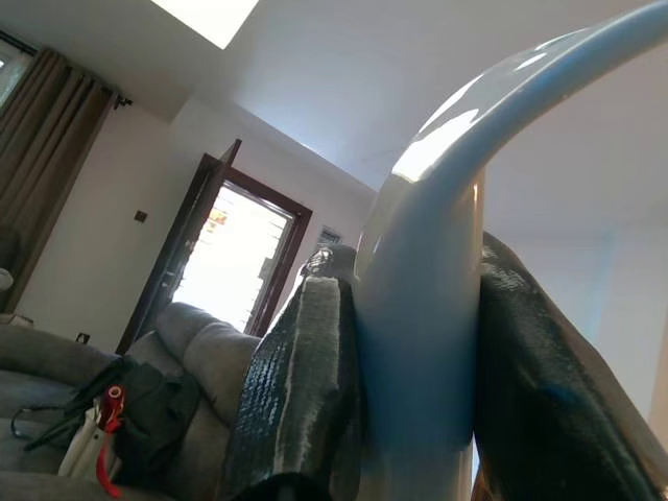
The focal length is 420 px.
How far does the spot at pixel (424, 459) sit from the spot at pixel (471, 366) in centimeters?

Looks like 2 cm.

Tell me how far into the scene the spot at pixel (427, 240) sits, measured from the camera. Report lengths in centimeters.

Around 6 cm.

please estimate depth for the spot at pixel (403, 474)
Report lengths in centimeters.

Close to 7 cm.

Quick check: how far is the spot at pixel (427, 240) from the spot at pixel (403, 474) in centimeters?

About 4 cm, straight-line.

Find the distance between the spot at pixel (34, 482) and the spot at pixel (343, 289). Report lengths in centimeters.

Roughly 109 cm in a straight line.

Find the depth of the spot at pixel (343, 289). Report lengths in centimeters.

Close to 7 cm.

distance camera the spot at pixel (34, 482)
Report lengths in centimeters.

Approximately 85 cm.

Depth to the spot at pixel (424, 459), please. Report lengths in centimeters.

Close to 7 cm.

